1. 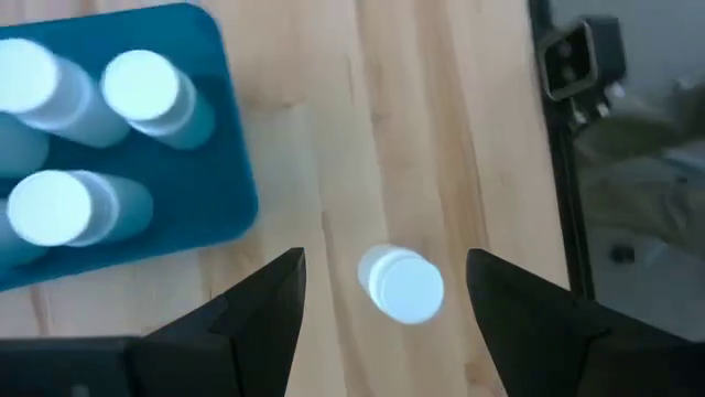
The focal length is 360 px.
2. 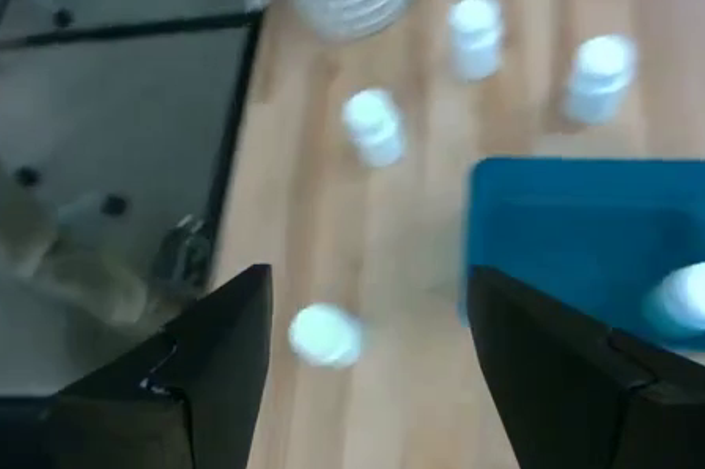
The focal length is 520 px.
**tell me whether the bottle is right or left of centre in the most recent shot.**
Right

